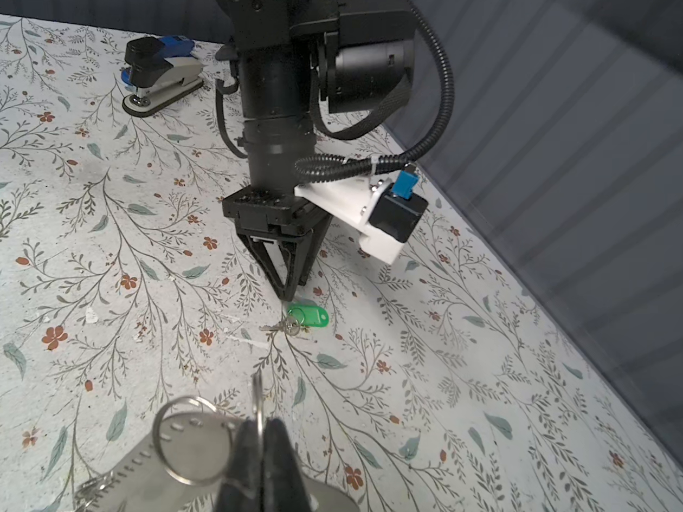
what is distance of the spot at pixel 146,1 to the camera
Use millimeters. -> Around 580 mm.
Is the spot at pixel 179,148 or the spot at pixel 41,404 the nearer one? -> The spot at pixel 41,404.
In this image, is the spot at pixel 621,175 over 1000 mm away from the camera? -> No.
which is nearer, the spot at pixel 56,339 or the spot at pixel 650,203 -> The spot at pixel 56,339.
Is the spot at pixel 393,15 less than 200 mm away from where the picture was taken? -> No.
